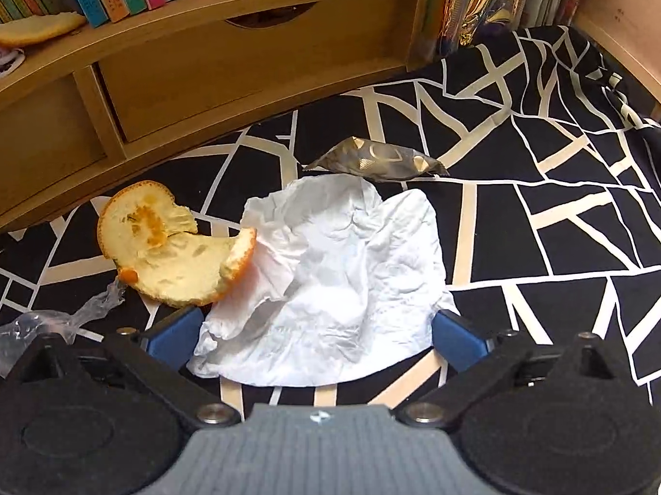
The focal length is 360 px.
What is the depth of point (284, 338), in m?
0.142
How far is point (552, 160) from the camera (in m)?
0.223
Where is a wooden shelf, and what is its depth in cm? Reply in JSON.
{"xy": [209, 16], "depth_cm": 17.0}
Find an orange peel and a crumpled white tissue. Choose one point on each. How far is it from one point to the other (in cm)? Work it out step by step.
Orange peel: pixel (171, 244), depth: about 15.8 cm
Crumpled white tissue: pixel (340, 273), depth: about 14.3 cm
Gap in the image plane: about 7.8 cm
Depth gap = 15.8 - 14.3 = 1.5 cm
Straight-line distance = sqrt(gap in the image plane^2 + depth gap^2) = sqrt(7.8^2 + 1.5^2) = 7.9 cm
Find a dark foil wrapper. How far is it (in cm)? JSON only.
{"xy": [374, 159], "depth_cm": 17.9}
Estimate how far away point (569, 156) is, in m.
0.228
